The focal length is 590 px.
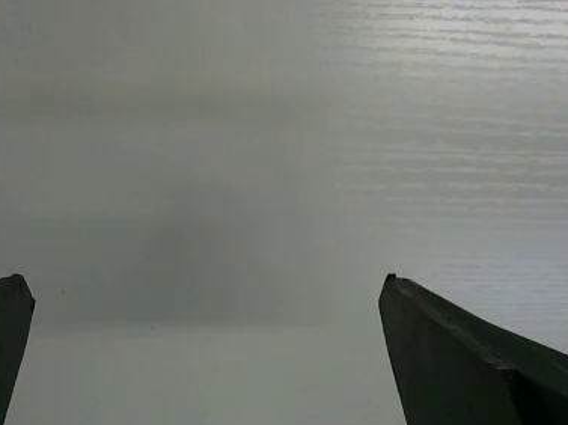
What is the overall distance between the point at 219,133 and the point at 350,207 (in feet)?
0.193

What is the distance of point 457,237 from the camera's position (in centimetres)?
24.0

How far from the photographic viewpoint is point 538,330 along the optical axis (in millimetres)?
254

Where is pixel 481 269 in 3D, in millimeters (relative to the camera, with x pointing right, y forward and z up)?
(79, 245, -23)

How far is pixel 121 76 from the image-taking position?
0.217m

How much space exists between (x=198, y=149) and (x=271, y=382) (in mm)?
107

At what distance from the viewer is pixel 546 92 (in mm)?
224

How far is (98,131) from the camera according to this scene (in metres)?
0.223

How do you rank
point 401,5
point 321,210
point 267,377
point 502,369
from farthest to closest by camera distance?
1. point 267,377
2. point 321,210
3. point 401,5
4. point 502,369

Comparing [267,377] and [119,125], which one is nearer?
[119,125]

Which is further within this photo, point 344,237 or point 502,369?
point 344,237

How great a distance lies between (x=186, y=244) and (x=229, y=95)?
0.063 m

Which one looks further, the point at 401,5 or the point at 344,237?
the point at 344,237

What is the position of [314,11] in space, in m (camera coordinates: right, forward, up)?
(0.010, 0.213, 0.072)

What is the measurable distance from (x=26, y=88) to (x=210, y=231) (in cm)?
9.0

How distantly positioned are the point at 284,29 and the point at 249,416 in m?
0.166

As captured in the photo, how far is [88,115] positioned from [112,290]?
7.3 cm

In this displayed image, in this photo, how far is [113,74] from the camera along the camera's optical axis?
0.712 feet

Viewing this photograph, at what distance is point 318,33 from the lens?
215 millimetres

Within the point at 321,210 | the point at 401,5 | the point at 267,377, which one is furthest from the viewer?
the point at 267,377

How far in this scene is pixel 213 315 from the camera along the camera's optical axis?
0.248m

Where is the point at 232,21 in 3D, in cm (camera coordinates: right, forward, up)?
(-1.9, 21.3, 6.9)

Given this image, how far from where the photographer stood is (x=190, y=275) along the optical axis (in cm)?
24.2
